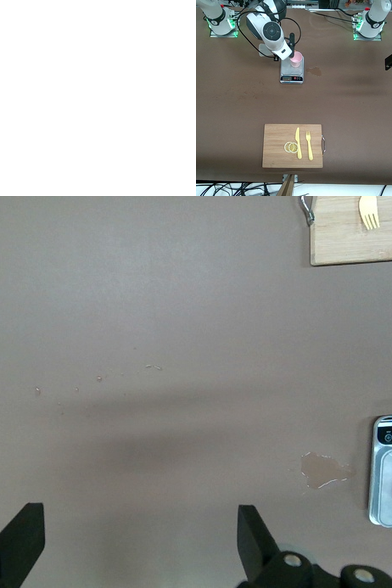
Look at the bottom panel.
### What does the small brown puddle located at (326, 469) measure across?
6.9cm.

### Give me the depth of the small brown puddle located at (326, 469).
58.5cm.

